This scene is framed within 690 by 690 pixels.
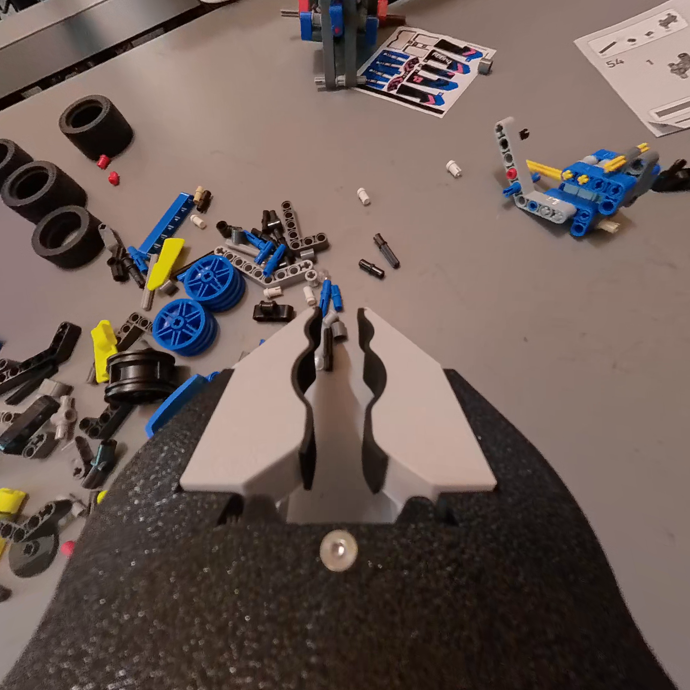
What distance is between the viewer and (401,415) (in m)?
0.08

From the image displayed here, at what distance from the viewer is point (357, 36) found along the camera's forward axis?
0.729 feet

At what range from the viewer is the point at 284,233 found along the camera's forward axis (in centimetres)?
19.4

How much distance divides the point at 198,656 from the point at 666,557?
171 mm

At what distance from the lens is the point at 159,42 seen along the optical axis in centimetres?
28.5

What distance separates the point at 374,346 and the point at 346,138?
0.19 meters

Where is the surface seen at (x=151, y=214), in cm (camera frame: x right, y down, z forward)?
(-13.9, -9.4, 21.5)

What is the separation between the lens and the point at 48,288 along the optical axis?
8.00 inches

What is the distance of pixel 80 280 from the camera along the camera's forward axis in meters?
0.20

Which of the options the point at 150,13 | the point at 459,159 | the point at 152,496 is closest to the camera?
the point at 152,496

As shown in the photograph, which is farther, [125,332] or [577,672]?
[125,332]

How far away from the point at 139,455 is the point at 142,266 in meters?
0.17

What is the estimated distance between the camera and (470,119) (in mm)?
207

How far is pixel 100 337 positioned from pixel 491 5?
37.9 centimetres

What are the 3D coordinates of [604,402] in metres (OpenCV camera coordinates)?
(0.120, 0.027, 0.141)

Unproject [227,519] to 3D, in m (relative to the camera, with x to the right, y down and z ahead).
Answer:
(-0.023, 0.034, 0.059)

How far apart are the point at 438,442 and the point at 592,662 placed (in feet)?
0.13

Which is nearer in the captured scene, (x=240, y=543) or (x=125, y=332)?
(x=240, y=543)

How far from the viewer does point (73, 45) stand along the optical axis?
0.993 ft

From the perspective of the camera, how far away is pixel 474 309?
0.16m

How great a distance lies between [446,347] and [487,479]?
0.326ft

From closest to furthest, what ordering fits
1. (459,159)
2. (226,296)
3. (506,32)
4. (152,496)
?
(152,496)
(226,296)
(459,159)
(506,32)

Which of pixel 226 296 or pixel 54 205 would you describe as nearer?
pixel 226 296
